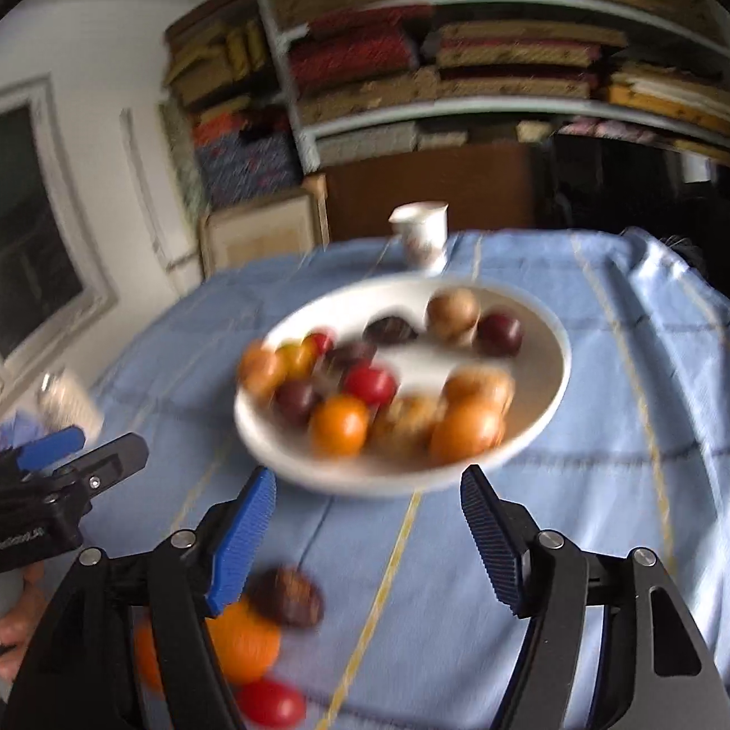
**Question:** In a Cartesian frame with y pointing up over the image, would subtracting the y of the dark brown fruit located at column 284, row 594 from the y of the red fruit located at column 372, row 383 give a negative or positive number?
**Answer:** Positive

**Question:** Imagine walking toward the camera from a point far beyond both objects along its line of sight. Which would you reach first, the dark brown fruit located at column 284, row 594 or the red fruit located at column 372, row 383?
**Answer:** The red fruit

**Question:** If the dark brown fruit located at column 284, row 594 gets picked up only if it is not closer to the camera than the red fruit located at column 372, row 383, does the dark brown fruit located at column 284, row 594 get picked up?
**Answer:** No

